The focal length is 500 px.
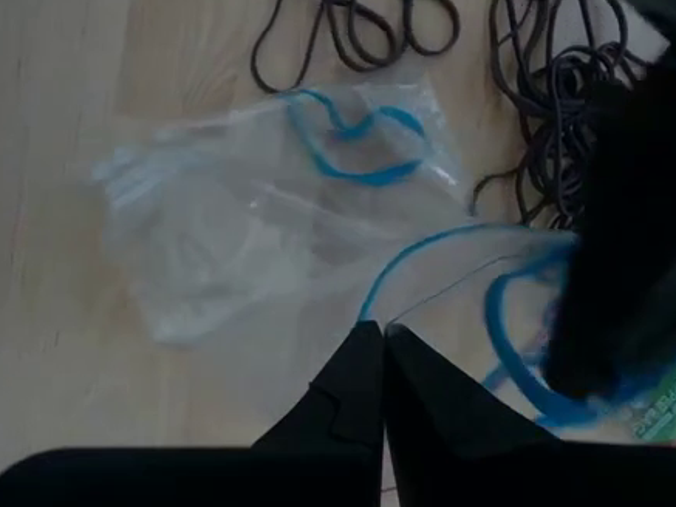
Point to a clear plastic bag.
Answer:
(265,214)

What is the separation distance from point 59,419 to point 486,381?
19.9 centimetres

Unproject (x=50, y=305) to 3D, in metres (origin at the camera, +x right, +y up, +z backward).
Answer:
(-0.108, -0.020, -0.186)

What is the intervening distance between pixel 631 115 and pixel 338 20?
0.472 ft

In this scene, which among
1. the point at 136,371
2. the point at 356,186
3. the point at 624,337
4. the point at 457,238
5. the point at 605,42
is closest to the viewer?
the point at 624,337

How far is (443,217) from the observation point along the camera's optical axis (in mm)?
246

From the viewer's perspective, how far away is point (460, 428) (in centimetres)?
6.2

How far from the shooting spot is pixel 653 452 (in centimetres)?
3.6

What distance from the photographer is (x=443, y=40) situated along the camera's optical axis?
0.784ft

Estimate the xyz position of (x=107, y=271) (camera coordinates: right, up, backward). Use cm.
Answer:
(-8.9, -0.7, -19.2)

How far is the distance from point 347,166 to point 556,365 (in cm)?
12.5

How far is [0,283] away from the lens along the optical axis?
0.588ft

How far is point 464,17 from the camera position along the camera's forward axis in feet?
0.795

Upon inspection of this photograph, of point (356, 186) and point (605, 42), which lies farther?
point (605, 42)

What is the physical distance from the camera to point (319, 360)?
227 mm

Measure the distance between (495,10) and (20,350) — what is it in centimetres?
25.8

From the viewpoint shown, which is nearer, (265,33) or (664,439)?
(265,33)

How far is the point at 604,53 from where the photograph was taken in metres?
0.272
